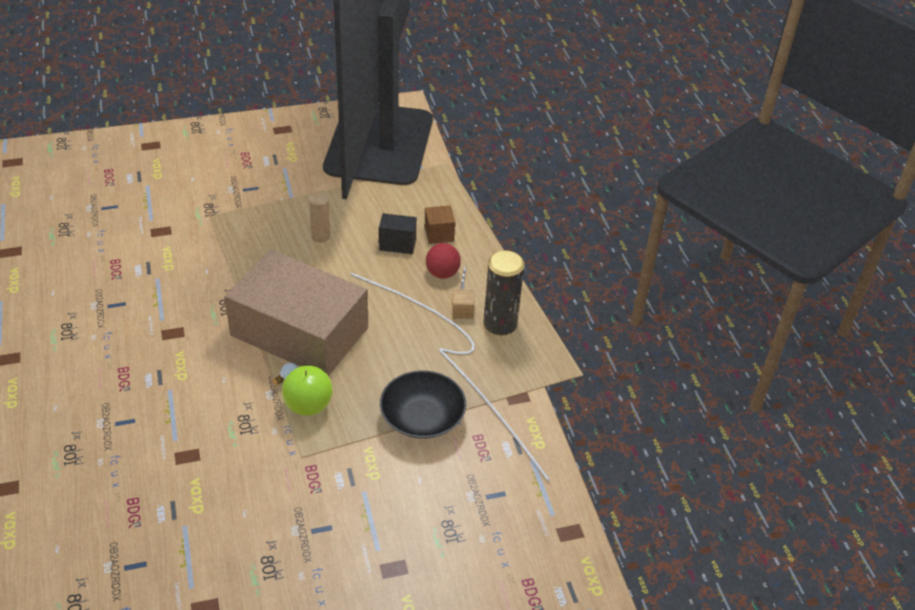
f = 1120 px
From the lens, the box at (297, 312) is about one hundred sixty-one centimetres away.
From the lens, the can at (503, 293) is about one hundred sixty-four centimetres away.
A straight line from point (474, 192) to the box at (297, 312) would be one hundred sixty-nine centimetres long.
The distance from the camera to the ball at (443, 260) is one hundred seventy-five centimetres.
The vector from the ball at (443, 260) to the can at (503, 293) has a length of fifteen centimetres.
